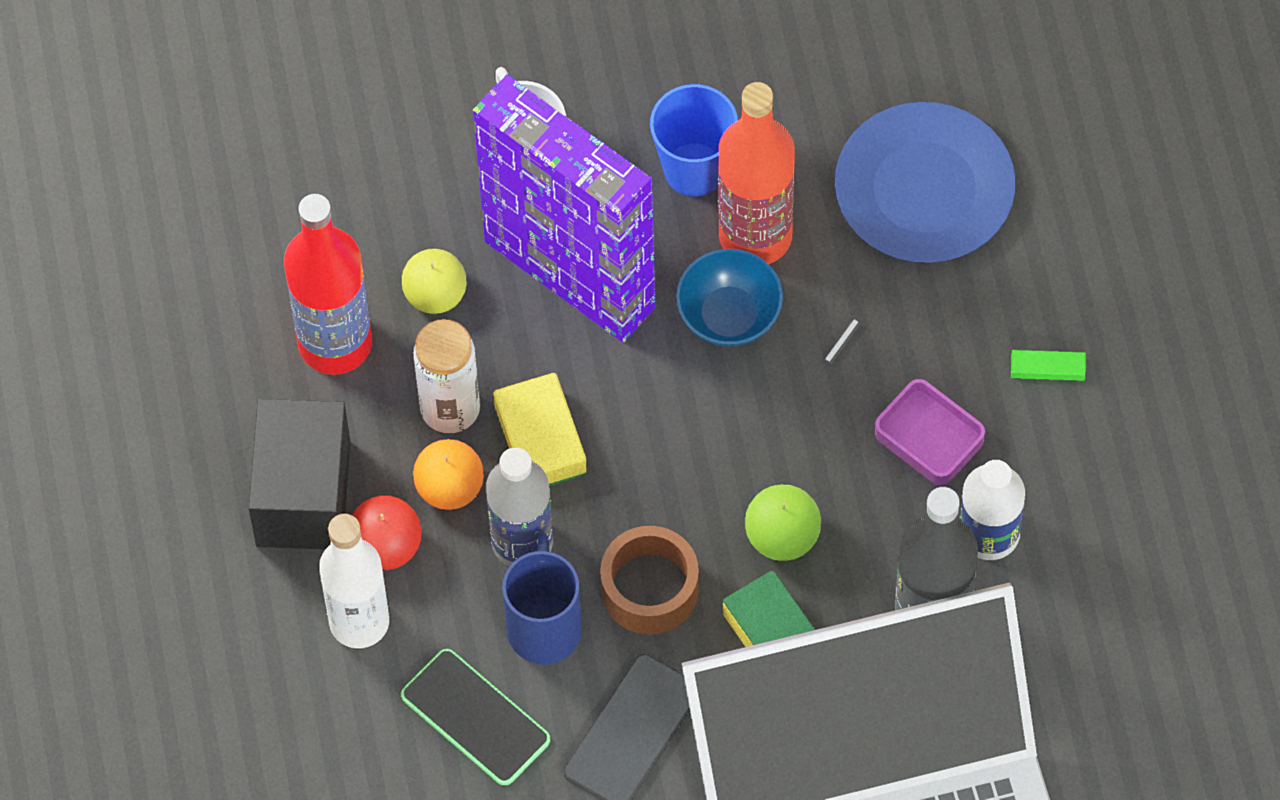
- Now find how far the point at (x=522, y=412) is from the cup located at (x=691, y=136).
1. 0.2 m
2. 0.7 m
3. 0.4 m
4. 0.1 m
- 3. 0.4 m
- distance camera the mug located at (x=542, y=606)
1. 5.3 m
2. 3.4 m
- 1. 5.3 m
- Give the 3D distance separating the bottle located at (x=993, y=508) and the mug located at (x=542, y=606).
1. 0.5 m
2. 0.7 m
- 1. 0.5 m
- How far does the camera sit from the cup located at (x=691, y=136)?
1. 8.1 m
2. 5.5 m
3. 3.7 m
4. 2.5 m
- 2. 5.5 m
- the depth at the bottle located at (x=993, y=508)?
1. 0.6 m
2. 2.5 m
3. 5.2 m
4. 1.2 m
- 3. 5.2 m
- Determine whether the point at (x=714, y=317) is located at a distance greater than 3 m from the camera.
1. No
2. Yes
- 2. Yes
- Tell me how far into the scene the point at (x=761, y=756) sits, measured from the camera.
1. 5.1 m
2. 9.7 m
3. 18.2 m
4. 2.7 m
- 1. 5.1 m
